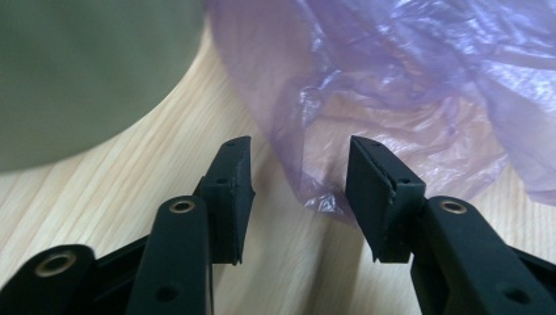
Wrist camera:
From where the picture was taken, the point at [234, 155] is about 3.4 inches away.
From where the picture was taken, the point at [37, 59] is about 3.1 inches away.
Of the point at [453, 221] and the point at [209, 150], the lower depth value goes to the point at [453, 221].
